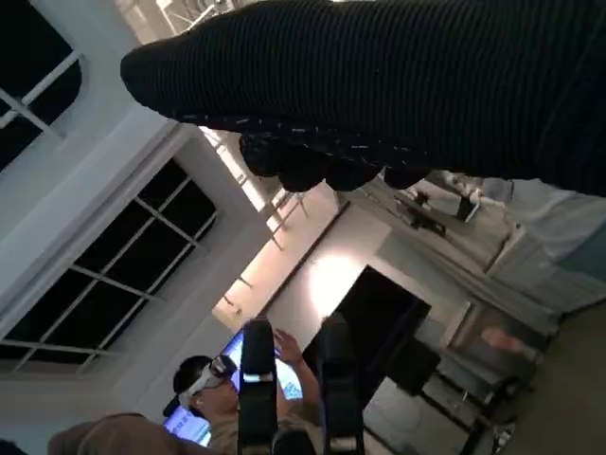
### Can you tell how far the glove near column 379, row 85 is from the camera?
64 mm.

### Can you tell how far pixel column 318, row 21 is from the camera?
66 mm.

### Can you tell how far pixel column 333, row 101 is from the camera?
68 mm.

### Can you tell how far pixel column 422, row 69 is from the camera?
60 mm.

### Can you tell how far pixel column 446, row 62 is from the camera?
59 mm.

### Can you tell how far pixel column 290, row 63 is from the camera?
68 mm.

